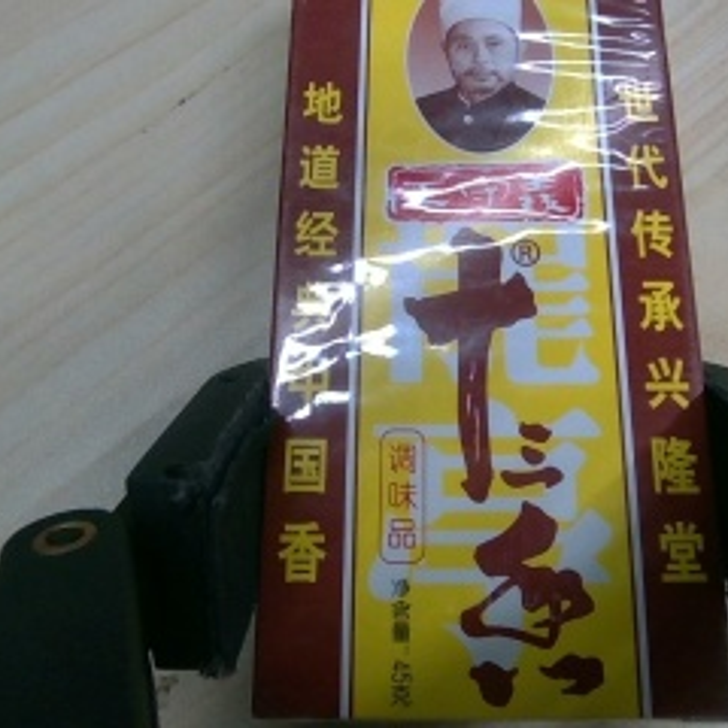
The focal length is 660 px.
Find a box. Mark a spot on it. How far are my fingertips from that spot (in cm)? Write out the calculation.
Where the fingertips would meet: at (478, 408), depth: about 11.4 cm
Box: at (489, 559), depth: about 7.4 cm
Forward = object depth - fingertip depth = 7.4 - 11.4 = -4.0 cm
Right of the fingertips: about -0.2 cm
Down from the fingertips: about 1.5 cm
Distance = sqrt(forward^2 + right^2 + down^2) = sqrt((-4.0)^2 + (-0.2)^2 + 1.5^2) = 4.3 cm
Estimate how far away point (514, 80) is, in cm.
9.0
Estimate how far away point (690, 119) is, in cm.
12.5
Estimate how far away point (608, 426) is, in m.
0.078
